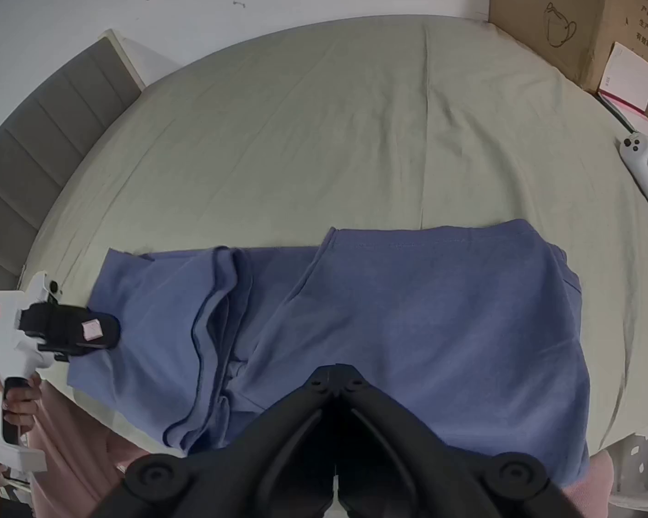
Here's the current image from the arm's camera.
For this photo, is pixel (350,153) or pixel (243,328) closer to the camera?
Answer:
pixel (243,328)
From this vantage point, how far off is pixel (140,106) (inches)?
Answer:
25.6 inches
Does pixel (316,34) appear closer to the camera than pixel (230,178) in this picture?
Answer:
no
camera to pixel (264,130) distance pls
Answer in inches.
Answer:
12.9 inches
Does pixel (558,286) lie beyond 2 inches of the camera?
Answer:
yes
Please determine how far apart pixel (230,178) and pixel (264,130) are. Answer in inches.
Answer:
3.7 inches
